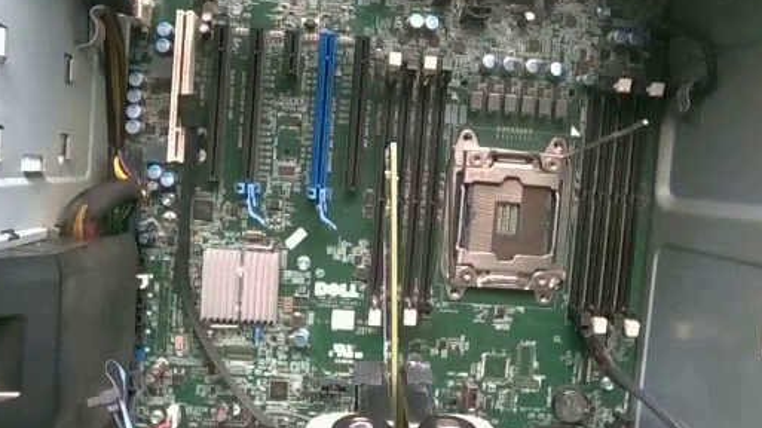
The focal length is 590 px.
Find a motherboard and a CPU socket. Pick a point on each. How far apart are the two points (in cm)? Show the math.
Motherboard: at (507, 83), depth ≈ 35.3 cm
CPU socket: at (507, 195), depth ≈ 35.5 cm
Gap in the image plane ≈ 6.7 cm
Depth gap = 35.5 − 35.3 = 0.2 cm
Straight-line distance = √(gap in the image plane² + depth gap²) = √(6.7² + 0.2²) = 6.7 cm
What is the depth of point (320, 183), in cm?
34.1
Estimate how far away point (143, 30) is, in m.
0.338
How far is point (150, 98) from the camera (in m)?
0.343
